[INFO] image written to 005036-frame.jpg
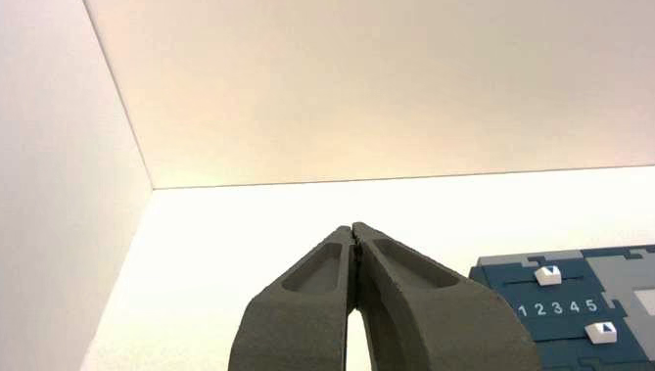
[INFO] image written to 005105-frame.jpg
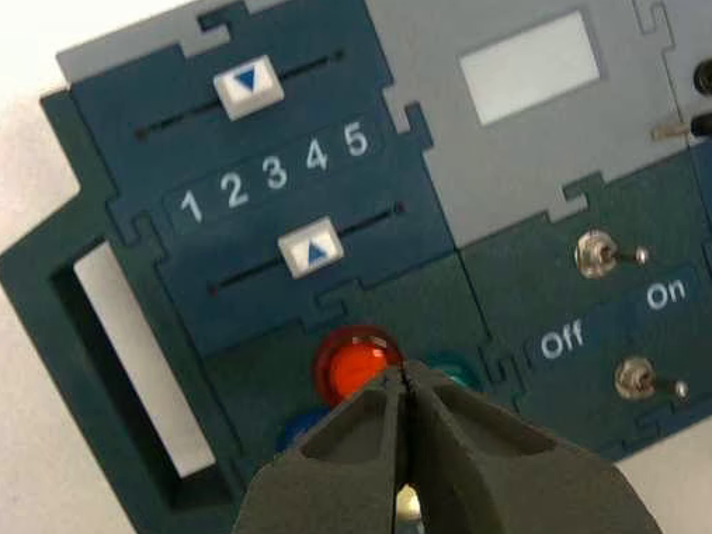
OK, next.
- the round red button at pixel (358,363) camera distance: 8.3 inches
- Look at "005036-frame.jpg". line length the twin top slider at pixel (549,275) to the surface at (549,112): 10.5 inches
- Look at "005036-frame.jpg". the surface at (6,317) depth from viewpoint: 13.1 inches
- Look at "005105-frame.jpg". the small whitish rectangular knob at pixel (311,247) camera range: 8.3 inches
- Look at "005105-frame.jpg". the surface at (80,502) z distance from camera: 11.6 inches
